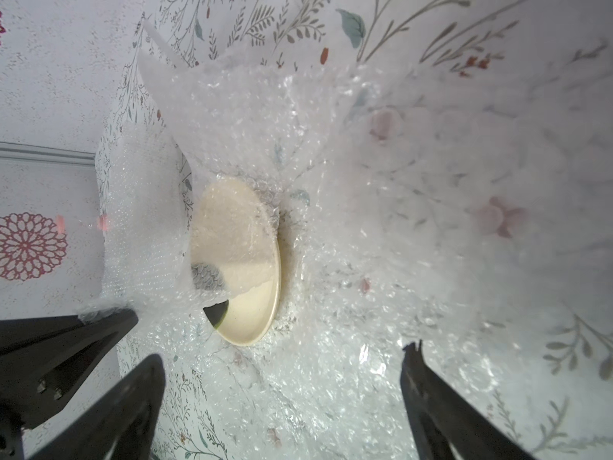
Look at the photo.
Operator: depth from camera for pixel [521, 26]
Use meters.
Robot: 0.12m
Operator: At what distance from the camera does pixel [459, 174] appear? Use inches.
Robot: 5in
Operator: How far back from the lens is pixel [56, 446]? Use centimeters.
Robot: 5cm
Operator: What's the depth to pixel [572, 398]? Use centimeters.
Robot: 12cm
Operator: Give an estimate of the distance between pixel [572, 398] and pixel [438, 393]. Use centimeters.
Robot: 8cm
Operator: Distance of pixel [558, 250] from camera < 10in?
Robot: Yes
